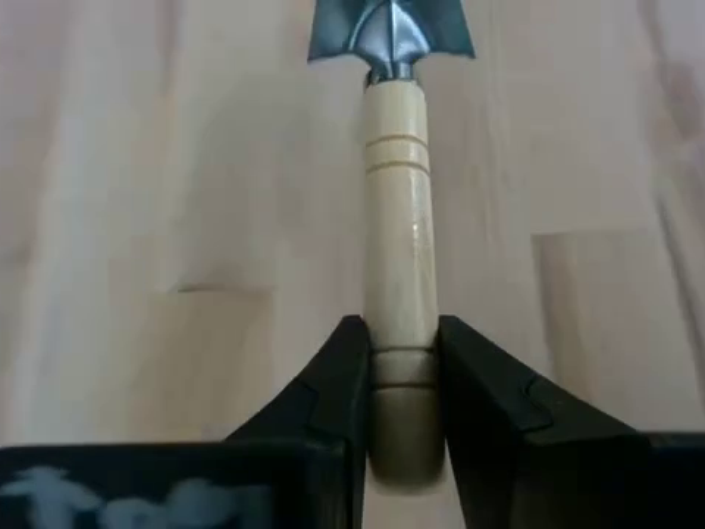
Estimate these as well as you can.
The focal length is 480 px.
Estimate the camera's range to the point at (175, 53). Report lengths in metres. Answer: Looks like 0.19 metres.
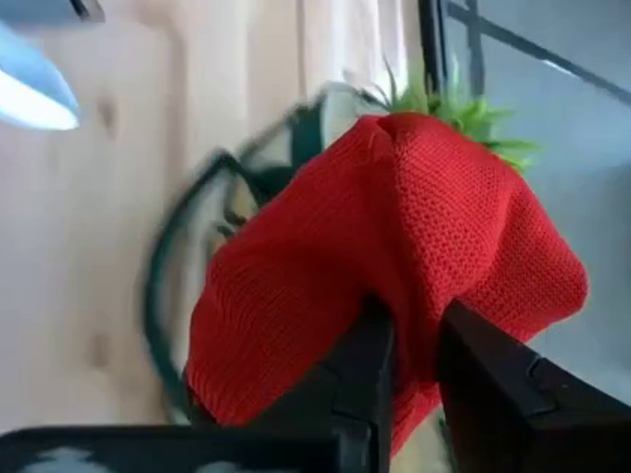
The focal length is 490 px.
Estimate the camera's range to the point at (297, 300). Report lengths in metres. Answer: Looks like 0.11 metres.
